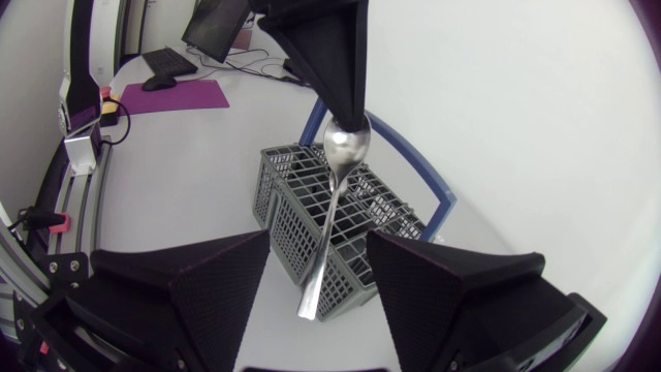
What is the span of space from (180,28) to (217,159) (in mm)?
3967

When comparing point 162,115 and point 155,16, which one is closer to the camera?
point 162,115

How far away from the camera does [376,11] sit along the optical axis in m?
0.823

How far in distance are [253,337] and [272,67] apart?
1182 mm

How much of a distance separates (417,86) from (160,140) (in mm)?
808

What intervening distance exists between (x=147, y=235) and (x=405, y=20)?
3.316 ft

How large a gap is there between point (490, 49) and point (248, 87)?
2.787ft

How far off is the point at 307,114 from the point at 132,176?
562mm

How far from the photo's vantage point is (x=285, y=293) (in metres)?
0.280

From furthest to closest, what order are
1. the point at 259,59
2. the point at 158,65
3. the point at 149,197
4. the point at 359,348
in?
1. the point at 259,59
2. the point at 158,65
3. the point at 149,197
4. the point at 359,348

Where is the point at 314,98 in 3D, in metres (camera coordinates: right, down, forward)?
(-0.026, -0.305, 0.915)

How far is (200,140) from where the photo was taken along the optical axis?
471mm

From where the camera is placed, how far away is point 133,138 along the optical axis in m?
0.395

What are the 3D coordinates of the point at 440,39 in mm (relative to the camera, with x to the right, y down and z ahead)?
(413, -465, 638)

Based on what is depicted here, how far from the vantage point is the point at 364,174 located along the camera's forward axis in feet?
1.114

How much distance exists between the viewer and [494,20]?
46.1 centimetres

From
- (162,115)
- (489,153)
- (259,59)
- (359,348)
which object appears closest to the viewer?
(359,348)

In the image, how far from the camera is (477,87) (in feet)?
1.887

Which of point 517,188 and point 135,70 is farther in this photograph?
point 135,70

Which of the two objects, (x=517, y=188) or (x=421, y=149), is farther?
(x=421, y=149)

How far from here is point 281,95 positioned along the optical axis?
829 mm

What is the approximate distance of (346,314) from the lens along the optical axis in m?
0.279

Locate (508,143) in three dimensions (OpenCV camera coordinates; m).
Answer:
(0.550, -0.091, 0.522)
